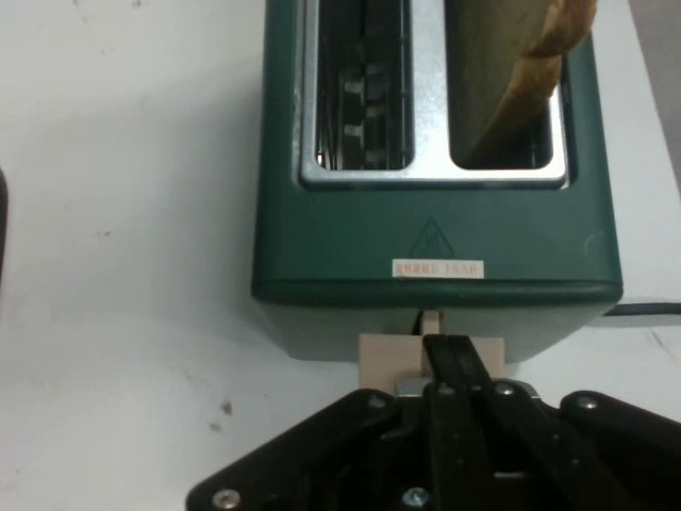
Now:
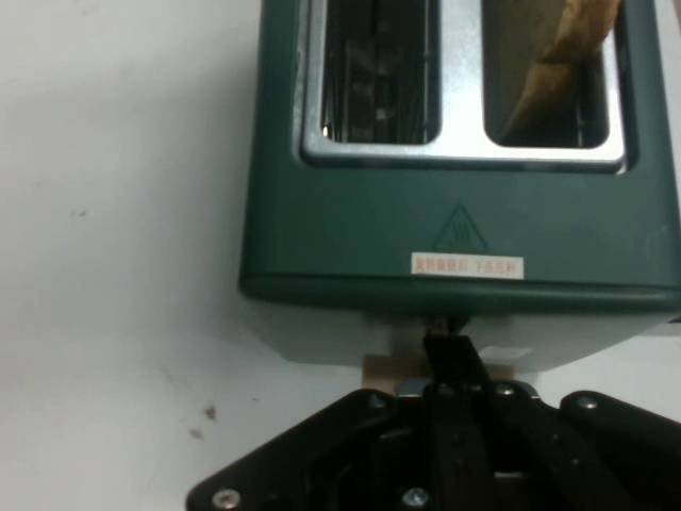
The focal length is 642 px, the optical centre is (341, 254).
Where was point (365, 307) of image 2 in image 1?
[356, 305]
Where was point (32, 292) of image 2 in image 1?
[64, 304]
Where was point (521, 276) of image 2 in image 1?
[482, 275]
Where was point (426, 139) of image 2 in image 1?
[404, 164]
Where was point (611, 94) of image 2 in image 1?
[555, 123]
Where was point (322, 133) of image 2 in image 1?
[317, 161]
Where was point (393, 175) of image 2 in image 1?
[376, 195]
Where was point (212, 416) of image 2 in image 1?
[228, 411]
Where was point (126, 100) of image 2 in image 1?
[142, 129]
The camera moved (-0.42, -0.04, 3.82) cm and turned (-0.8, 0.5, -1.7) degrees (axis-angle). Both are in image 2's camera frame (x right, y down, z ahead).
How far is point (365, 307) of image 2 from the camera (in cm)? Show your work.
Same point in image 1: (356, 305)
Lens distortion: small
Corrected for the turn = (356, 305) rotated by (0.8, -0.5, 1.7) degrees = (349, 296)
Disparity in x = 349 - 365 = -16 px
Pixels from centre = 349 - 341 = 8 px
Depth = (focal length * move right - pixels from centre * move ahead) / disparity = (642 * (-0.42) - 8 * 3.82) / (-16) = (-269.64 - 30.56) / (-16) = -300.2 / (-16) = 18.8 cm
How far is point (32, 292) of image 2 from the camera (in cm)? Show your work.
Same point in image 1: (64, 304)
Lens distortion: small
Corrected for the turn = (64, 304) rotated by (0.8, -0.5, 1.7) degrees = (56, 287)
Disparity in x = 56 - 32 = 24 px
Pixels from centre = 56 - 341 = -285 px
Depth = (focal length * move right - pixels from centre * move ahead) / disparity = (642 * (-0.42) - (-285) * 3.82) / 24 = (-269.64 - (-1088.7)) / 24 = 819.06 / 24 = 34.1 cm
